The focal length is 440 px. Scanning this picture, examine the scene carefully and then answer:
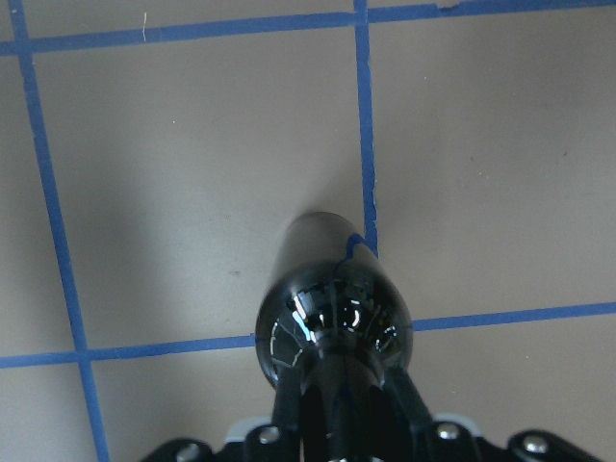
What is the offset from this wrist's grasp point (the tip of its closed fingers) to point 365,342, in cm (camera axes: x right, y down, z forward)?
(1.0, -1.4, 1.9)

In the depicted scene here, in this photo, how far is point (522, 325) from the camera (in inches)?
14.49

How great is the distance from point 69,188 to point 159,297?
0.11m

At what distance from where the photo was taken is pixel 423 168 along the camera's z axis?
340 millimetres

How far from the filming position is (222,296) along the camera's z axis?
35.6 cm

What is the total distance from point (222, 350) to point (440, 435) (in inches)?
11.01

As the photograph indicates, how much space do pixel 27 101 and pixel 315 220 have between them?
0.743 ft

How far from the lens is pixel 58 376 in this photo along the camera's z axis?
1.198 ft

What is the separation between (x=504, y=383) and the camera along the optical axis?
37.8 cm

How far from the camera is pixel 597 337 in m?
0.37

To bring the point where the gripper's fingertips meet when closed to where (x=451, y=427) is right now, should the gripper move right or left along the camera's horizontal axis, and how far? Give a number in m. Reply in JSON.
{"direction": "right", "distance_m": 0.024}

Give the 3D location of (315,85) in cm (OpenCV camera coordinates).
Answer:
(0.1, -10.5, 32.5)

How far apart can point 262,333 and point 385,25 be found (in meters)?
0.24

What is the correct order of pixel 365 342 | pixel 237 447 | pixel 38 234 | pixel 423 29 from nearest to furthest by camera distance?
1. pixel 237 447
2. pixel 365 342
3. pixel 423 29
4. pixel 38 234

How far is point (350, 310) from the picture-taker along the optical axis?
186 mm

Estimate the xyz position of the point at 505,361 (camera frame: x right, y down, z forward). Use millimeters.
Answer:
(162, 112, 374)

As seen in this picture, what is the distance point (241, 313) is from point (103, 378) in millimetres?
128

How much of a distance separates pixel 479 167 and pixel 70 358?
1.183ft

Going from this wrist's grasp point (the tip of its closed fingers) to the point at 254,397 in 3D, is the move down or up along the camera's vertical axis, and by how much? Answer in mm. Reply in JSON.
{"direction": "down", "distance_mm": 82}

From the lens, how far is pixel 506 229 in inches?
13.83

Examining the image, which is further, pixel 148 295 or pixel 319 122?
pixel 148 295

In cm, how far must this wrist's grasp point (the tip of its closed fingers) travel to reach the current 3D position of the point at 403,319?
5.6

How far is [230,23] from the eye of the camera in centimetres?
31.5

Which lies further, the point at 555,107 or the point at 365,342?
the point at 555,107

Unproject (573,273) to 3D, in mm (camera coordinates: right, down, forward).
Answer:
(210, 37, 360)

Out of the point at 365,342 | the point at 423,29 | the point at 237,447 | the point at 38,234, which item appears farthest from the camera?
the point at 38,234

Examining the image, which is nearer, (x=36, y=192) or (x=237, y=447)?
(x=237, y=447)
